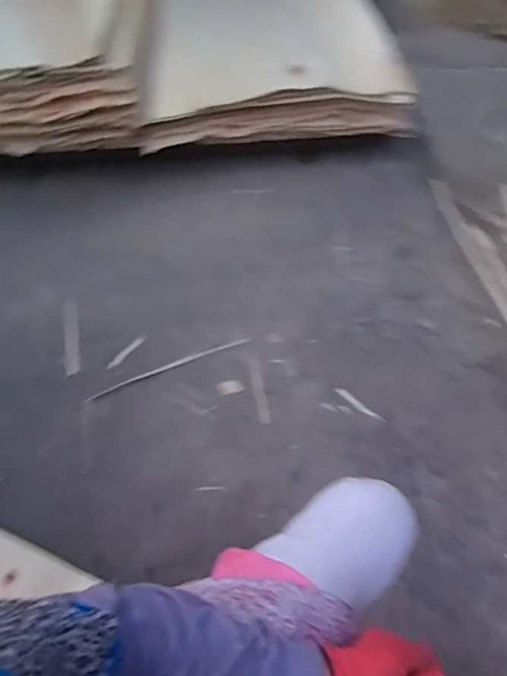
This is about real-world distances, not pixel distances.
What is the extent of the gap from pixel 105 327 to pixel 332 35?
4.853 ft

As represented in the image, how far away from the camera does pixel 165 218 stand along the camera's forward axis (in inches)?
65.66

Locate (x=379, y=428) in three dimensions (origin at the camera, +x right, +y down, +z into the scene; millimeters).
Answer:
(298, 213, 1192)

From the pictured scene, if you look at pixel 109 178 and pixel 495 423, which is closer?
pixel 495 423

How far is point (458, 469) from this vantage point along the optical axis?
109.6 centimetres

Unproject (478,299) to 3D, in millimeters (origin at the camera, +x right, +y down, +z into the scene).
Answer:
(633, -108, 1414)

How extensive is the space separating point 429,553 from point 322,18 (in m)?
1.947

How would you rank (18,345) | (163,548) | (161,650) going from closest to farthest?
(161,650) < (163,548) < (18,345)

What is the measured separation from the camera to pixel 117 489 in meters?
1.103

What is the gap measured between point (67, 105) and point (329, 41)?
1.053m

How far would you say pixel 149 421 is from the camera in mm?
1193

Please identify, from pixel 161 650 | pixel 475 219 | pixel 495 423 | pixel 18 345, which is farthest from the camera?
pixel 475 219

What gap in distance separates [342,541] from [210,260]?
108.0cm

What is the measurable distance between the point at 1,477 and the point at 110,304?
0.536 metres

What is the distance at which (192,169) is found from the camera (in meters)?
1.745

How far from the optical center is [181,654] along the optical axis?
1.271 feet

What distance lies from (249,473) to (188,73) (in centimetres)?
153.4

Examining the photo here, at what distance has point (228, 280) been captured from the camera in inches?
59.40

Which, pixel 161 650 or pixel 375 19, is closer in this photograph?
pixel 161 650

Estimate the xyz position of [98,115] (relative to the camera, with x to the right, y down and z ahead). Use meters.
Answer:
(-0.502, -0.718, 1.627)

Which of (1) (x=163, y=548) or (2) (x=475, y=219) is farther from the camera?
(2) (x=475, y=219)

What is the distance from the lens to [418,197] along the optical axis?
168.3 centimetres

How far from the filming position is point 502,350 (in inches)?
50.79
